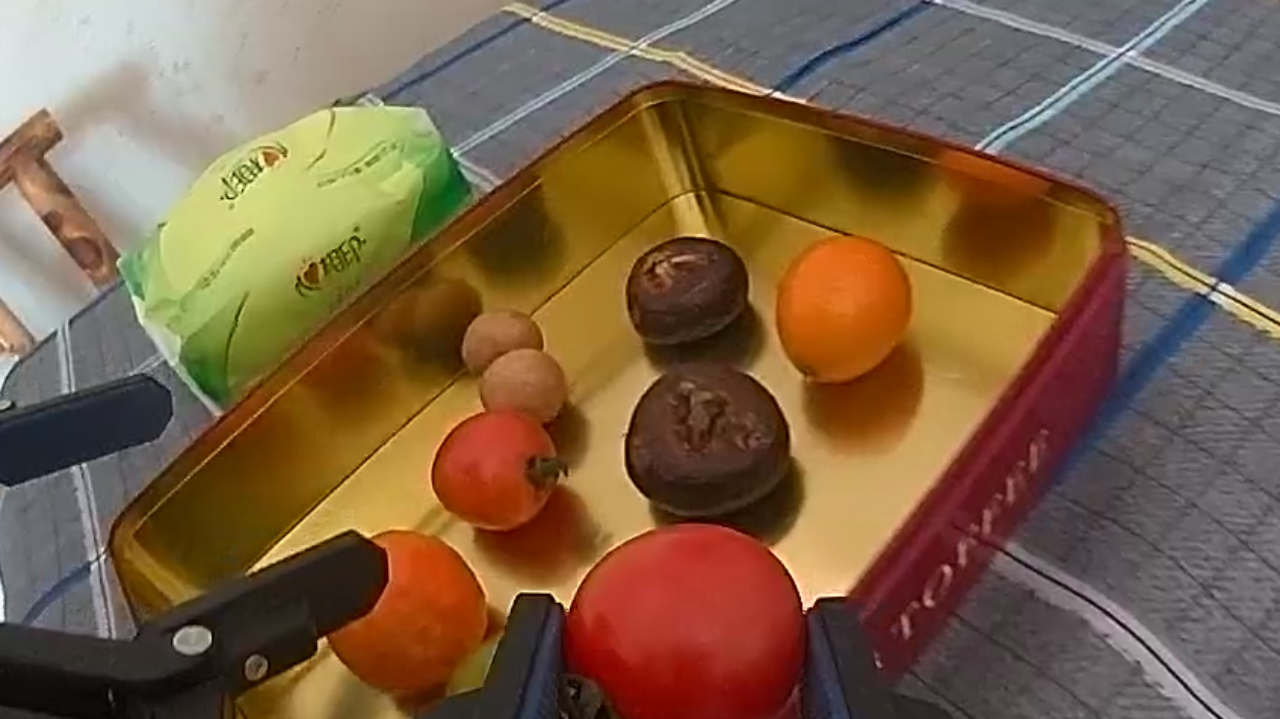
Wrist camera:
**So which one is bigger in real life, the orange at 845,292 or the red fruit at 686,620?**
The orange

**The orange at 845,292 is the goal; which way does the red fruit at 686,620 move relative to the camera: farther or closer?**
Farther

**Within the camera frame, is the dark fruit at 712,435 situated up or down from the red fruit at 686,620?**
Up

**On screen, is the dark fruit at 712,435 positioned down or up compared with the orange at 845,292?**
Down

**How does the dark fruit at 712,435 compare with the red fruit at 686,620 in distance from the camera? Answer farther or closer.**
Farther

